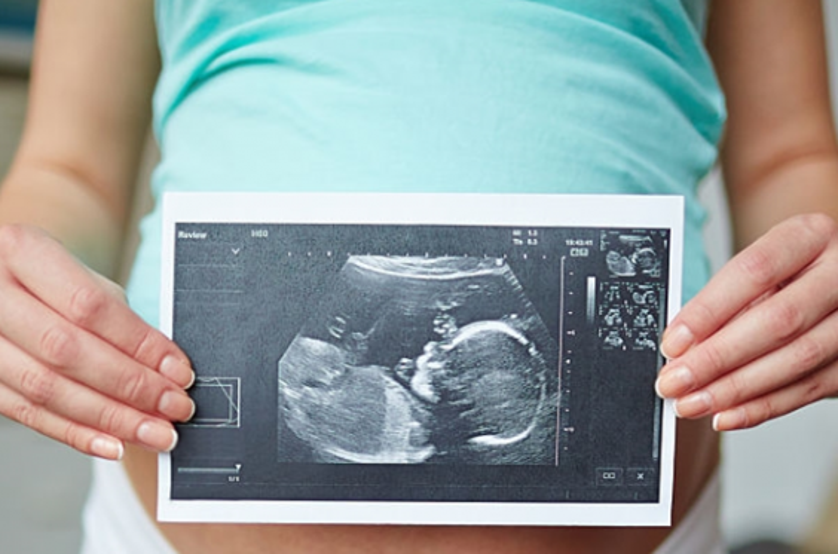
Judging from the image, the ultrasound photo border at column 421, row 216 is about 14.4 cm long.
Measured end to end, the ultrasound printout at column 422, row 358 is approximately 14.2 cm.
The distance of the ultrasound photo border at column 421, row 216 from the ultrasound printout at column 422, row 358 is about 4.1 cm.
